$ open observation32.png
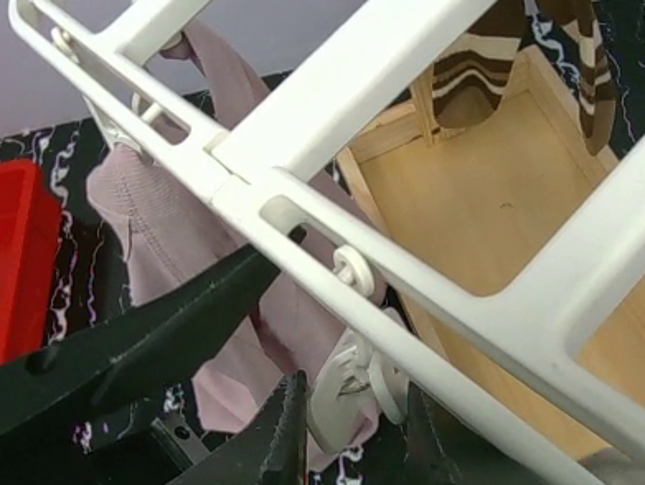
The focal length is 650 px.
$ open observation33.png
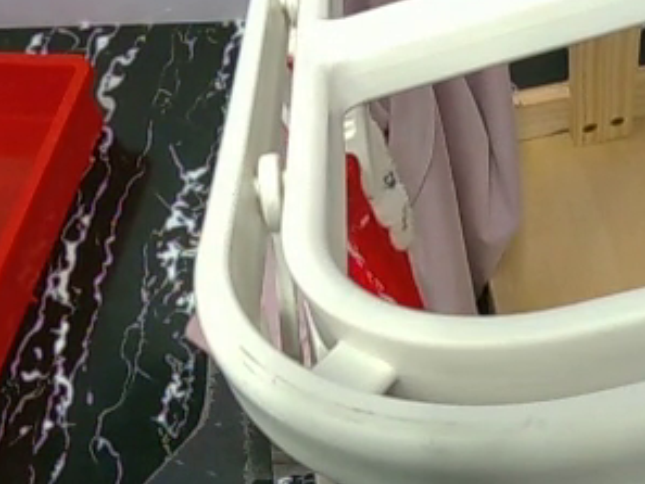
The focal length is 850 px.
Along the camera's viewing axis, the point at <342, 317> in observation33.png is 92 millimetres out.
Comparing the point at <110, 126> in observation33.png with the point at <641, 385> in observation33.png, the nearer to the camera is the point at <641, 385> in observation33.png.
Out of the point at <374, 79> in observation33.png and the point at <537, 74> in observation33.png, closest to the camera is the point at <374, 79> in observation33.png.
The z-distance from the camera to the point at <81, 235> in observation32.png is 778 millimetres.
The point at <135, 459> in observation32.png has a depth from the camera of 218 millimetres.
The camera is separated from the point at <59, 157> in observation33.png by 737 millimetres.
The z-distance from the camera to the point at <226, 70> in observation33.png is 835 millimetres.
